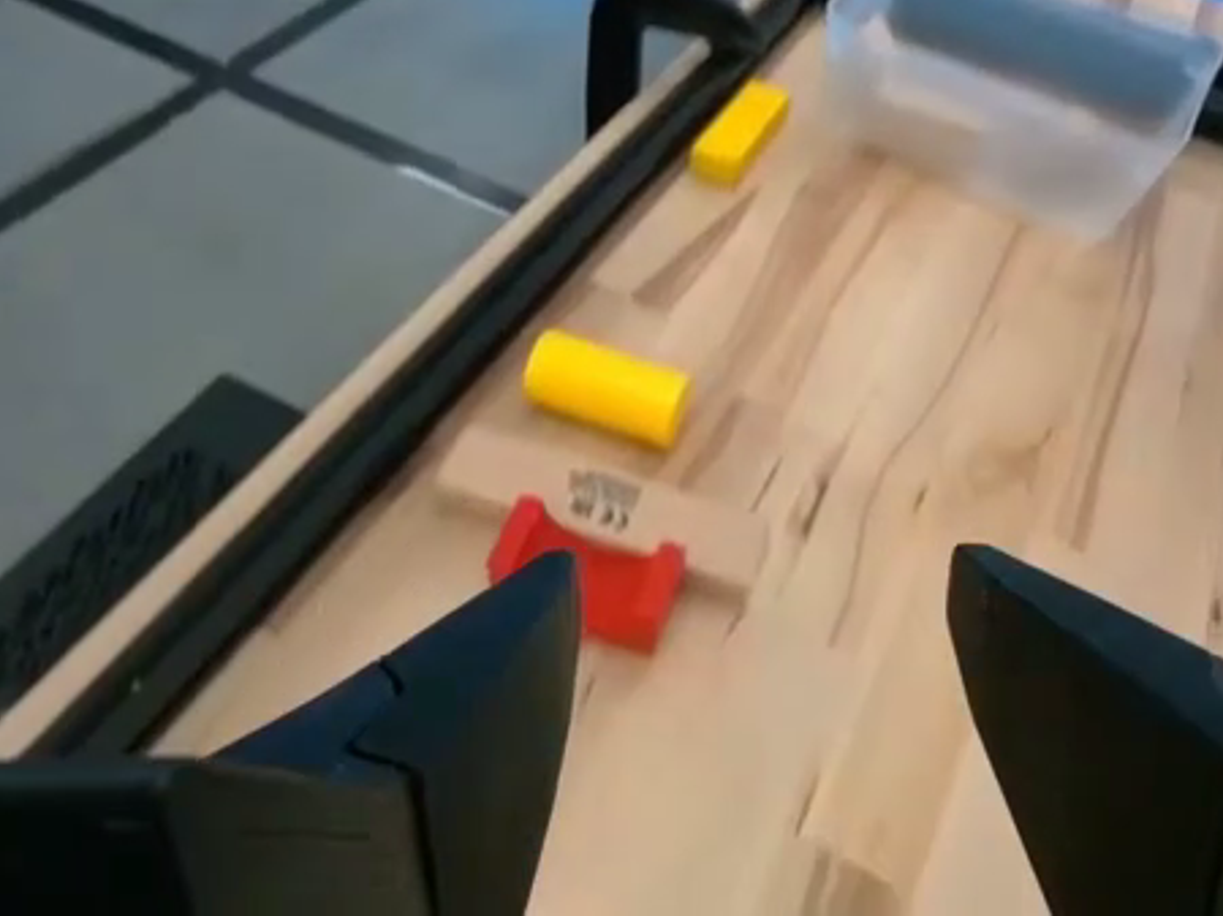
[request] What would you say the width of the yellow cylinder is in inches? Digits only.
[reply] 1.3
[request] What's the camera's distance to the pale bar in inches? Digits only.
[reply] 12.6
[request] what is distance of the yellow cylinder to the camera
(in inches) Digits only.
[reply] 13.4
[request] So how long's the yellow cylinder in inches? Digits only.
[reply] 2.6
